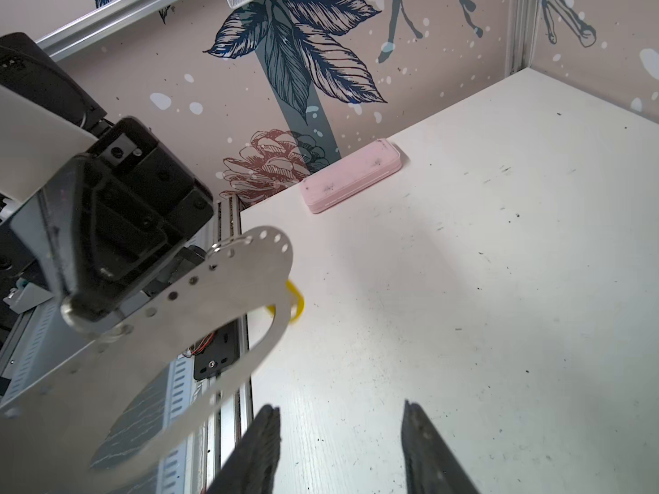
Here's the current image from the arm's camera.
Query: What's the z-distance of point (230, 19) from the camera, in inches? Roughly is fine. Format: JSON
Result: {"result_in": 21}
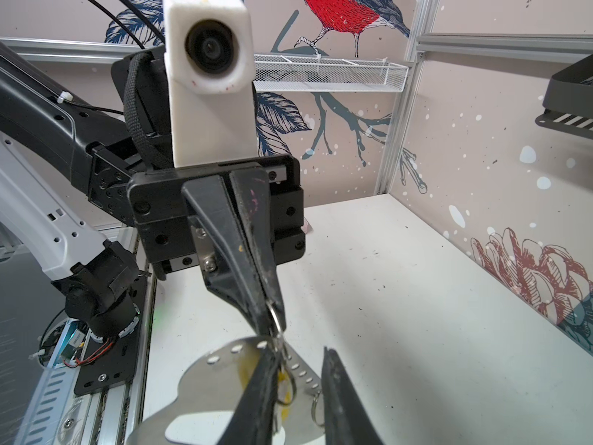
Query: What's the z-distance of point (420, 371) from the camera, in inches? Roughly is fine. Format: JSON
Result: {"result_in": 16}
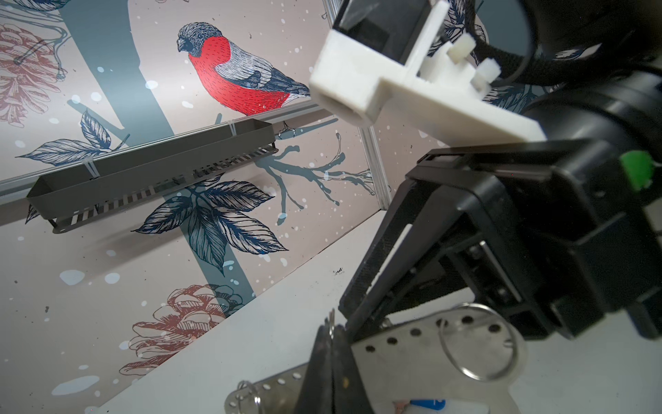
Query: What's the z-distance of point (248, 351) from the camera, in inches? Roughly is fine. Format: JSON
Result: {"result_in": 18}
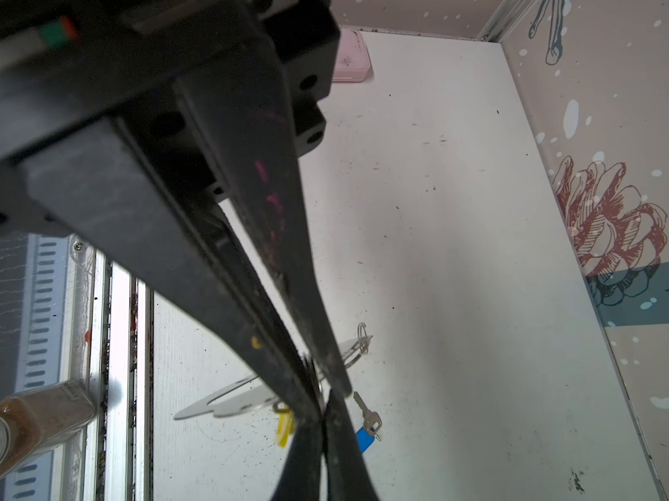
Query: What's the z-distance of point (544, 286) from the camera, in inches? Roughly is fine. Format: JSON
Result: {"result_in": 20}
